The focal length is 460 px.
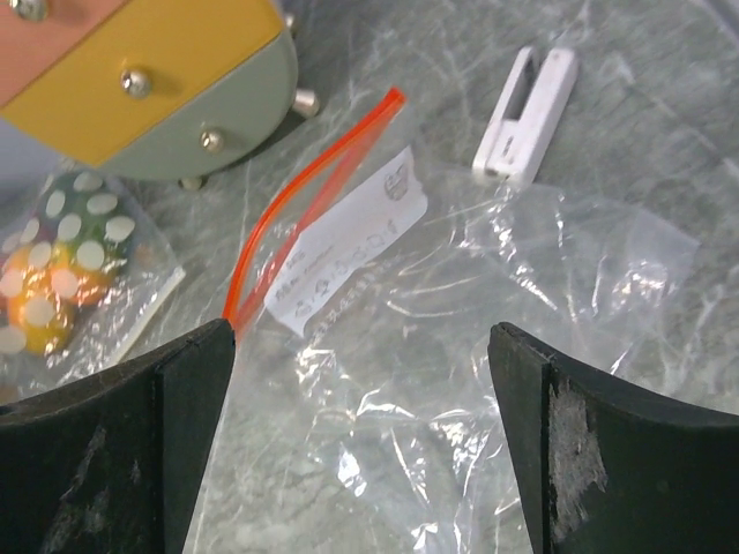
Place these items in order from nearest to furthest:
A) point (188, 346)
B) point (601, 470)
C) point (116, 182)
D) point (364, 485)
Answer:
1. point (601, 470)
2. point (188, 346)
3. point (364, 485)
4. point (116, 182)

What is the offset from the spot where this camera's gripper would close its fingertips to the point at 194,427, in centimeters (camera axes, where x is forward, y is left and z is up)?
(-3.4, 4.4, -2.3)

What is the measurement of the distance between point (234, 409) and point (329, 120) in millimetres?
270

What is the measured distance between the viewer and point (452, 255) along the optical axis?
32.4cm

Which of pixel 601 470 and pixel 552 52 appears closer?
pixel 601 470

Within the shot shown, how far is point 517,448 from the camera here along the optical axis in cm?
11.9

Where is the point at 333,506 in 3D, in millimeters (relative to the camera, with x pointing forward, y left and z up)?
(307, 31, -158)

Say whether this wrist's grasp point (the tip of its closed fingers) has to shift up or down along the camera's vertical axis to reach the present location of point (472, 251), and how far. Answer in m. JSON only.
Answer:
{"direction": "up", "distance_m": 0.033}

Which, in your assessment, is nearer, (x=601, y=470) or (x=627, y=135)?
(x=601, y=470)

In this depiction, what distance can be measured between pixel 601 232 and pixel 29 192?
0.778 meters

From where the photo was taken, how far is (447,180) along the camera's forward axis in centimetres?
34.5

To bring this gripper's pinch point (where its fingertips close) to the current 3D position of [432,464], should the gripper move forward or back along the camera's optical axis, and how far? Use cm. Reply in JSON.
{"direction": "forward", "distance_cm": 13.6}

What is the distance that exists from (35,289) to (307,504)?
0.366m

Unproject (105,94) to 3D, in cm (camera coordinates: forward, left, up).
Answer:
(34.6, 21.0, 13.8)

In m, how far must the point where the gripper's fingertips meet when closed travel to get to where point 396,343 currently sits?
0.177

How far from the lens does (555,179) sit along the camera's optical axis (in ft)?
1.002

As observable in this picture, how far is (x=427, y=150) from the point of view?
1.187 ft

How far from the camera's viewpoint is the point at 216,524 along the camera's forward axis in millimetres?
345

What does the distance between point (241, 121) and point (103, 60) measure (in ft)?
0.362

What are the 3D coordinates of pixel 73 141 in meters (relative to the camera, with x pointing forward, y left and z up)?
(0.379, 0.257, 0.112)

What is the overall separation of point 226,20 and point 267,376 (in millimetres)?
268

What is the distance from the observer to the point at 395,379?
315mm

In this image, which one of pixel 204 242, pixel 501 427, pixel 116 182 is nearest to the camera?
pixel 501 427

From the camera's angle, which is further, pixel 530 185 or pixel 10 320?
pixel 10 320

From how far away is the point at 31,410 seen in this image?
2.96 inches

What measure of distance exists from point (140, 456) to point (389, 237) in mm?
234

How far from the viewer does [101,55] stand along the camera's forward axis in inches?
12.59
